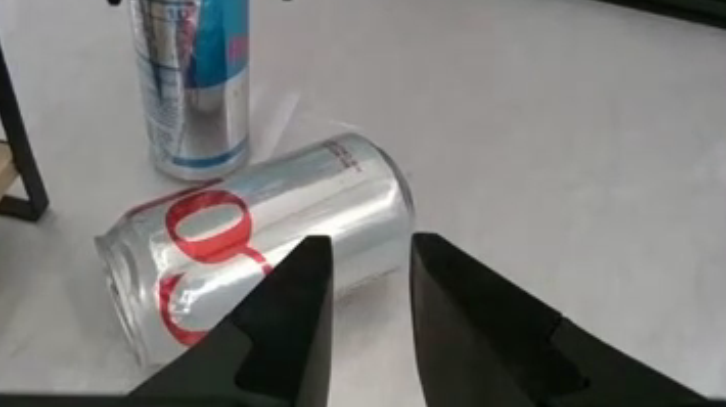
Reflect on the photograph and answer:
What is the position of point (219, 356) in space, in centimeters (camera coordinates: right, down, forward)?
(-1.4, 1.5, 6.5)

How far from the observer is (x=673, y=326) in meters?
0.328

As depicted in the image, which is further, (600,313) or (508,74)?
(508,74)

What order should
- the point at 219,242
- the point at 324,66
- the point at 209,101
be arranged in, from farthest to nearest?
the point at 324,66, the point at 209,101, the point at 219,242

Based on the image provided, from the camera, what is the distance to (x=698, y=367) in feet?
1.034

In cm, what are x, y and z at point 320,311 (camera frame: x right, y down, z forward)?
(-0.5, 1.2, 7.8)

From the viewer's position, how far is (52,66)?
1.263 feet

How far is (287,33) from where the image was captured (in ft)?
1.422

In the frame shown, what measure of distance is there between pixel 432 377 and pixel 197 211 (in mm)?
172

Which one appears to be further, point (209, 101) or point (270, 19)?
point (270, 19)

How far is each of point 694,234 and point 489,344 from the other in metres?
0.336

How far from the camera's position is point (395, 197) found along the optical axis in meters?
0.271

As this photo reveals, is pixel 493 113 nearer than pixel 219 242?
No

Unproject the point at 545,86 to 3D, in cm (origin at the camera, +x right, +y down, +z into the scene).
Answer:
(11.5, -7.6, 43.1)

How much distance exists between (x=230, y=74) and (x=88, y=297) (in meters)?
0.119

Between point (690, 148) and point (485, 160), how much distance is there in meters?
0.129

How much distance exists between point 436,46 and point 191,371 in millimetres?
406

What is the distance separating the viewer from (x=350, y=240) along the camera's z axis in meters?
0.258

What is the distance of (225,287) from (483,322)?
17.4 cm

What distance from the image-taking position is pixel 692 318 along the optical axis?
0.332 meters

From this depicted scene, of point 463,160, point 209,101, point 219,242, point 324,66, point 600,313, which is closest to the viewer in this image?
point 219,242

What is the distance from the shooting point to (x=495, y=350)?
0.071m

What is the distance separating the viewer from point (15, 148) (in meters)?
0.276
